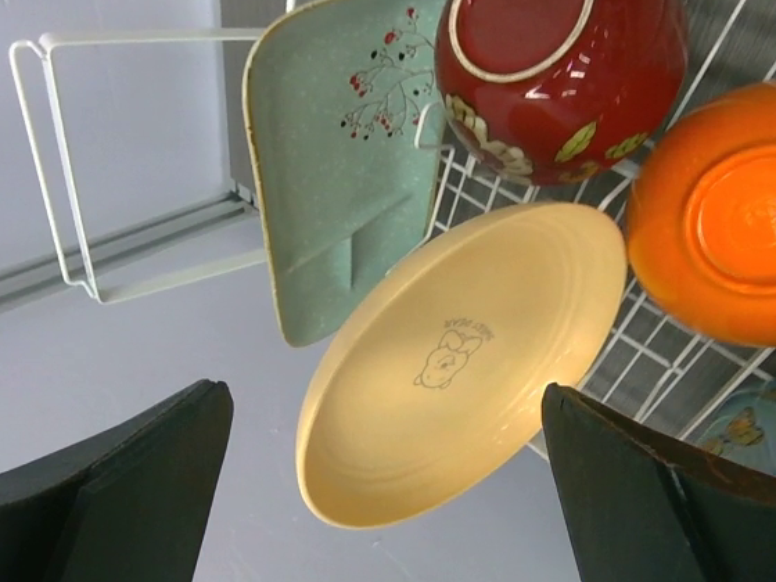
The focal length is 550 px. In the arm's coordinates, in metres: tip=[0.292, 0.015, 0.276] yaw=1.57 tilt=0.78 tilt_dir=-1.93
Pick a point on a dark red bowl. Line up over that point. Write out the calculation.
Dark red bowl: at (557, 78)
Spot straight below the gripper: (613, 221)
Gap right in the picture ≈ -0.029 m
Gap up in the picture ≈ 0.057 m
Picture right, in the arm's axes = (cos(yaw), sin(yaw)) = (cos(1.57), sin(1.57)) = (0.001, 1.000)
Picture up, in the arm's axes = (-sin(yaw), cos(yaw)) = (-1.000, 0.001)
Move = gap right · picture right + gap up · picture up = -0.029 · (0.001, 1.000) + 0.057 · (-1.000, 0.001) = (-0.057, -0.029) m
Target = tip + move = (0.292, 0.015) + (-0.057, -0.029) = (0.235, -0.014) m
Distance to move = √((-0.057)² + (-0.029)²) = 0.064 m
Lined up already (within 0.02 m)? 0.064 ≥ 0.02, so no
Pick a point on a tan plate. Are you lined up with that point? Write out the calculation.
Tan plate: at (426, 392)
Spot straight below the gripper: (613, 221)
Gap right in the picture ≈ -0.054 m
Gap up in the picture ≈ -0.096 m
Picture right, in the arm's axes = (cos(yaw), sin(yaw)) = (cos(1.57), sin(1.57)) = (0.001, 1.000)
Picture up, in the arm's axes = (-sin(yaw), cos(yaw)) = (-1.000, 0.001)
Move = gap right · picture right + gap up · picture up = -0.054 · (0.001, 1.000) + (-0.096) · (-1.000, 0.001) = (0.096, -0.054) m
Target = tip + move = (0.292, 0.015) + (0.096, -0.054) = (0.388, -0.039) m
Distance to move = √(0.096² + (-0.054)²) = 0.110 m
Lined up (within 0.02 m)? 0.110 ≥ 0.02, so no
